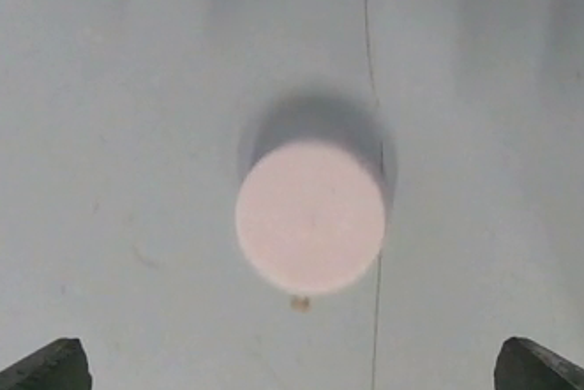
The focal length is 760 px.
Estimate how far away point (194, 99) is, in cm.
20.3
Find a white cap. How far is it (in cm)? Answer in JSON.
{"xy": [311, 200], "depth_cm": 19.4}
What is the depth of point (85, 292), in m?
0.221
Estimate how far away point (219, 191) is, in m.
0.207
